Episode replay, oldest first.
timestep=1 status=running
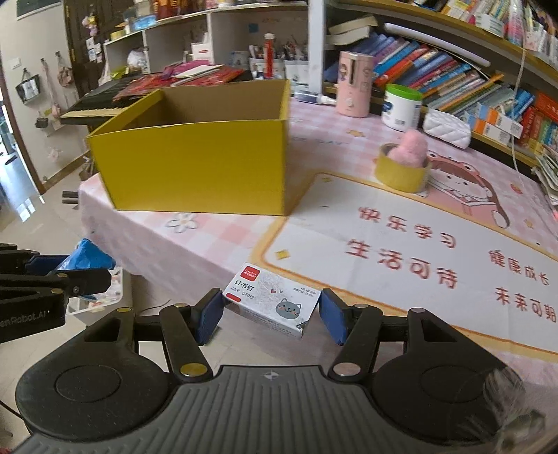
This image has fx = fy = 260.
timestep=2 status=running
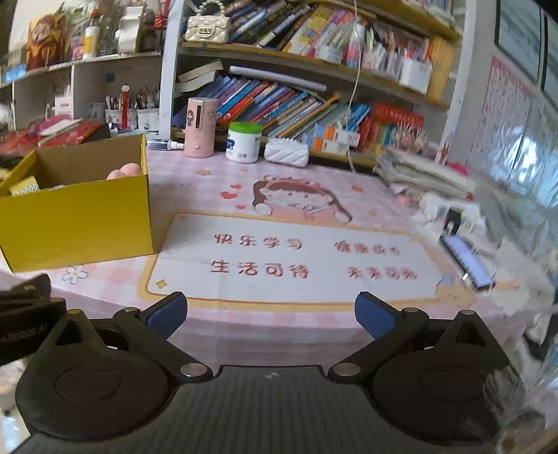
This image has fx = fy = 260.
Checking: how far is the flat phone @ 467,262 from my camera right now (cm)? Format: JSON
{"estimate_cm": 40.9}
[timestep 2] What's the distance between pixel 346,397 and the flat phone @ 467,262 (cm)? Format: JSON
{"estimate_cm": 52.8}
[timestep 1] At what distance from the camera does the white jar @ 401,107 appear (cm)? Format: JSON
{"estimate_cm": 48.0}
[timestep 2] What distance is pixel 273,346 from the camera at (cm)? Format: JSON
{"estimate_cm": 28.6}
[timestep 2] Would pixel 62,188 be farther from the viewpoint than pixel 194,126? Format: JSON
{"estimate": false}
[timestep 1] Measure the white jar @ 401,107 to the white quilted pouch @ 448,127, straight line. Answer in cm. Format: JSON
{"estimate_cm": 12.7}
